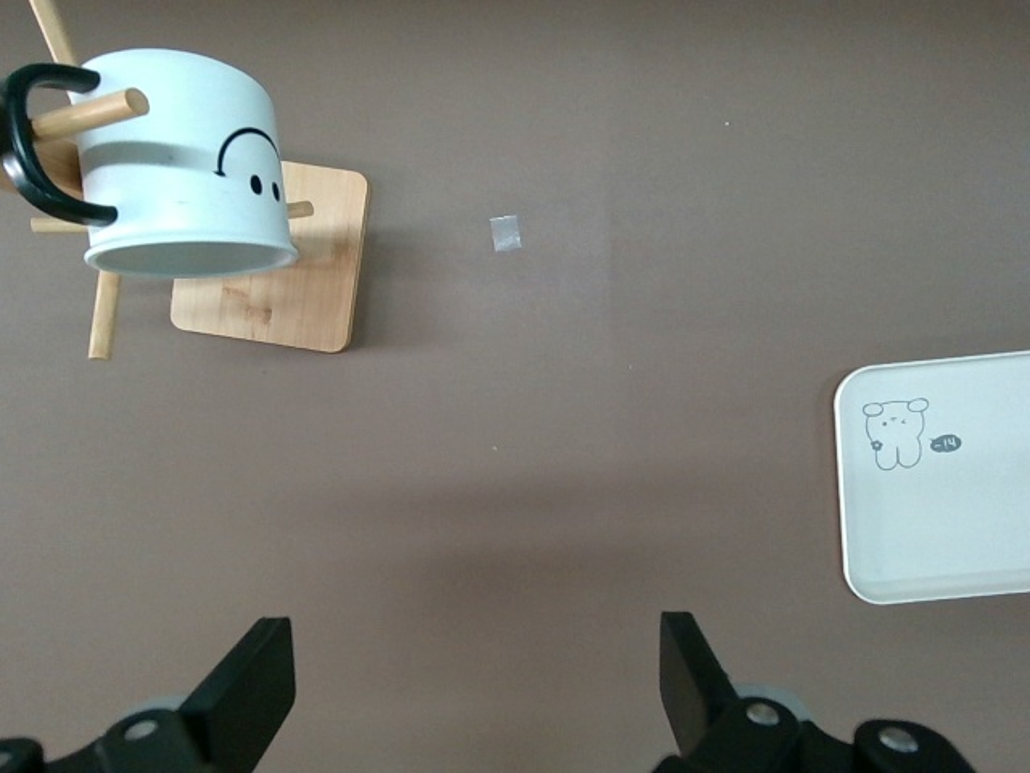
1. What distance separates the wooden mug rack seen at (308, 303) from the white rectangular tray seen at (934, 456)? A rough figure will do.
Around 0.58 m.
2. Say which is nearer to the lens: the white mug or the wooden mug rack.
The white mug.
